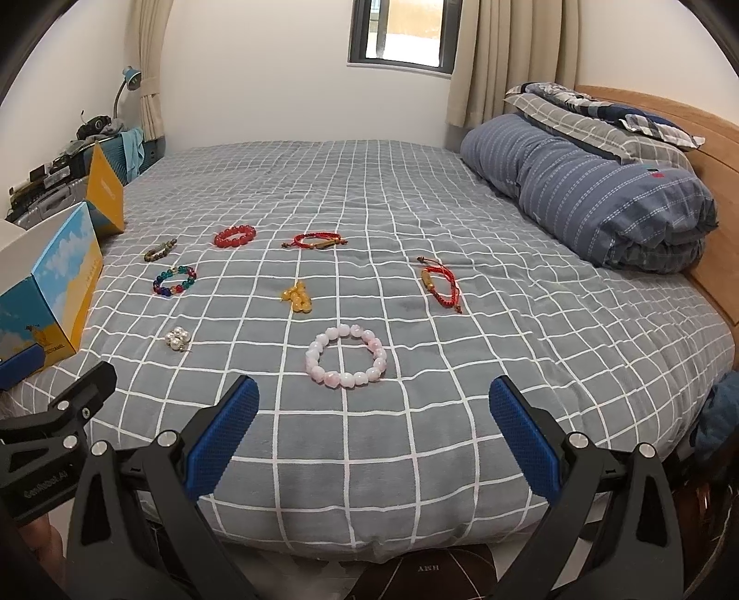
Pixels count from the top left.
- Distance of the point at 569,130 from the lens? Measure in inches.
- It's roughly 20.9 in from the lens.
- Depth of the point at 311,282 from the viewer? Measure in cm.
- 32.5 cm, roughly.
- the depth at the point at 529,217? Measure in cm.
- I'd say 67.6 cm.
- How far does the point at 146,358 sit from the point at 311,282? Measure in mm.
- It's about 205 mm.
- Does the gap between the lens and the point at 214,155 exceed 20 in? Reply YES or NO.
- YES
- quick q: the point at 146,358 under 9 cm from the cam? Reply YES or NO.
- NO
